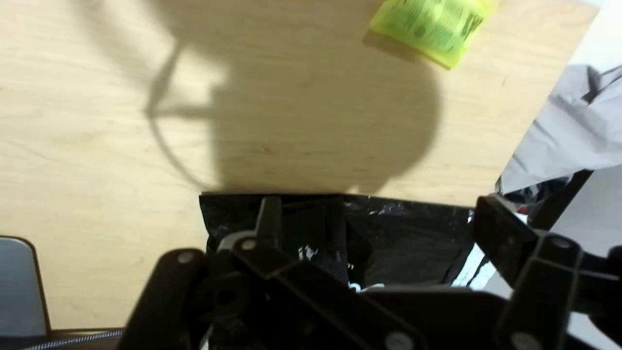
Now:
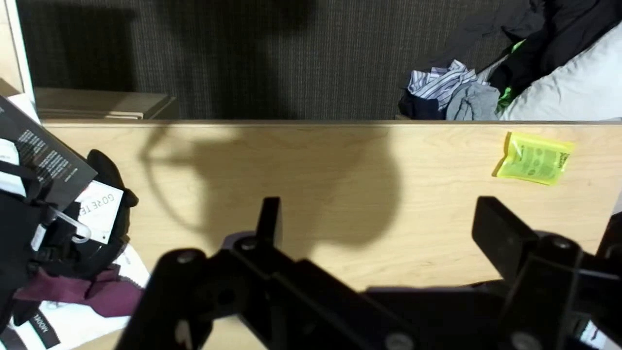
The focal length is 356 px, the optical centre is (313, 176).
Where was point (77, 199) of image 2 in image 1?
out of view
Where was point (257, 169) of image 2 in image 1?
out of view
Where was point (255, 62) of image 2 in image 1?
out of view
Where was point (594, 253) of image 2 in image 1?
[492, 186]
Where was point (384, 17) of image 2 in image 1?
out of view
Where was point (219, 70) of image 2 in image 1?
out of view
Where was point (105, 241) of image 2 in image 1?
out of view
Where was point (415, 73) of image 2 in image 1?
out of view
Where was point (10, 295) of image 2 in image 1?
out of view
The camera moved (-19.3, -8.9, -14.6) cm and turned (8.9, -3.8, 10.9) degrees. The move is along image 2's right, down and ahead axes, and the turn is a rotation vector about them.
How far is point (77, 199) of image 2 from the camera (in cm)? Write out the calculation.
Match in image 1: out of view, so can't triangulate
Depth ≈ 37.3 cm
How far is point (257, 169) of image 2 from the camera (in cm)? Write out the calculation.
Match in image 1: out of view, so can't triangulate
Depth ≈ 41.9 cm
